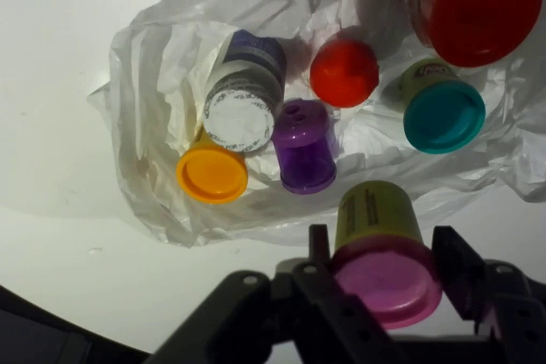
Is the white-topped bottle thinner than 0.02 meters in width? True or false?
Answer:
False
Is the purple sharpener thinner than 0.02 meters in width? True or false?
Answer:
False
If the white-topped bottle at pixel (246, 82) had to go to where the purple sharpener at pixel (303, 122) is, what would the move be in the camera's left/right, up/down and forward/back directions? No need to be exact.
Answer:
0.03 meters right; 0.01 meters down; 0.07 meters forward
